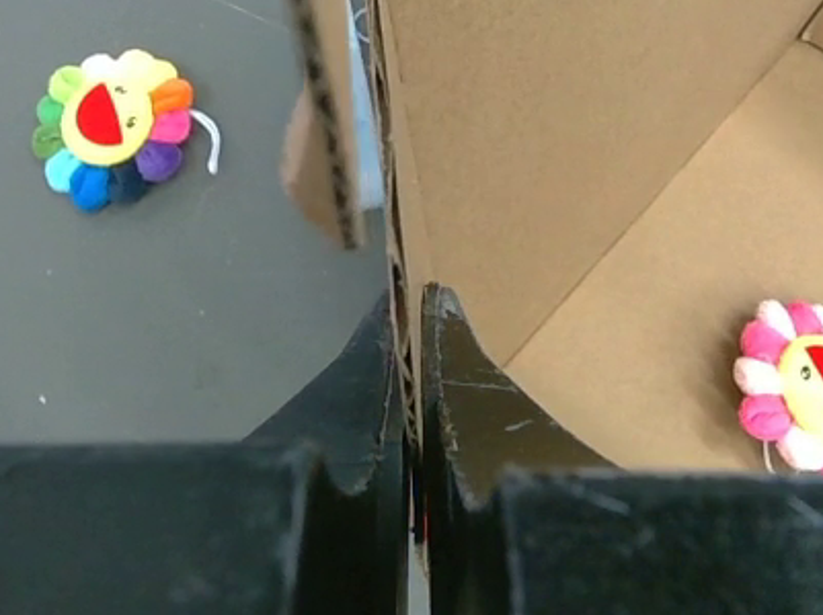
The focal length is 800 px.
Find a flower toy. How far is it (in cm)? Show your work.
Pixel: (118, 117)
Endpoints: (34, 154), (192, 101)
Size in the image = √((192 - 34)² + (154 - 101)²) = 167 px
Actual size ≈ 7.1 cm
Depth = focal length × actual size / size in the image = 800 × 7.1 / 167 = 34.0 cm
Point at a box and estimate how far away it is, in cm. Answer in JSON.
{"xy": [678, 97], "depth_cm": 27.0}
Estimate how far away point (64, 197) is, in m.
0.338
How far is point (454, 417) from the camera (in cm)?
8.7
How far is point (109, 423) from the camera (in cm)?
30.2
